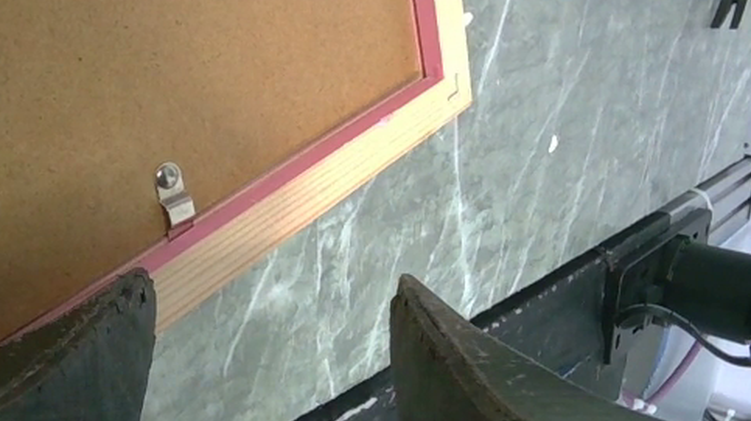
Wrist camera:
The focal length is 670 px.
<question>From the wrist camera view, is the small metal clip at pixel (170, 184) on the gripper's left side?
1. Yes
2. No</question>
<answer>1.</answer>
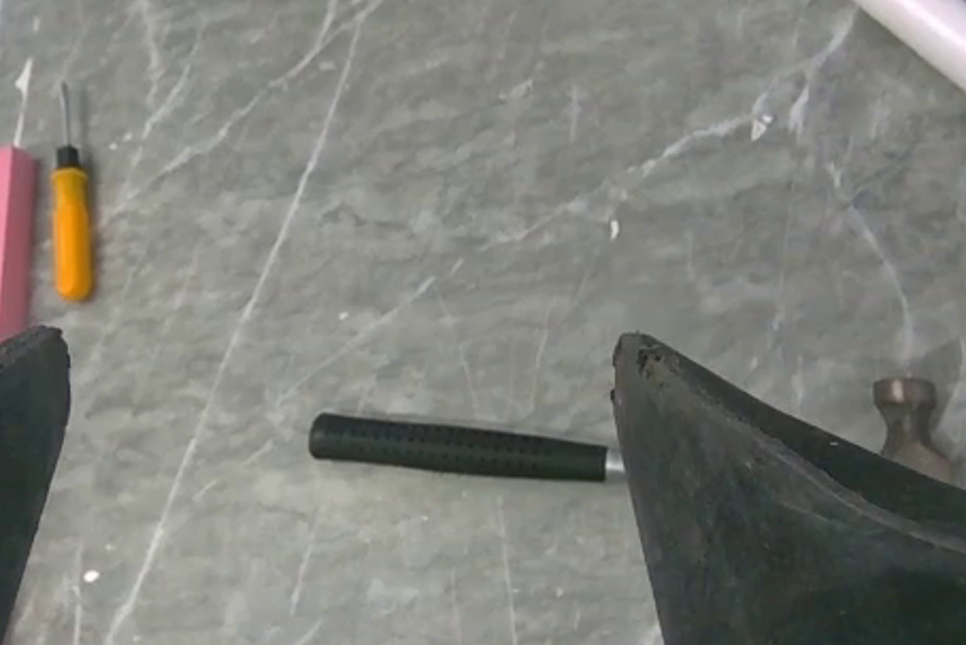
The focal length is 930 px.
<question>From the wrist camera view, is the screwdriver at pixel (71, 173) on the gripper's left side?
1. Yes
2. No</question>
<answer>1.</answer>
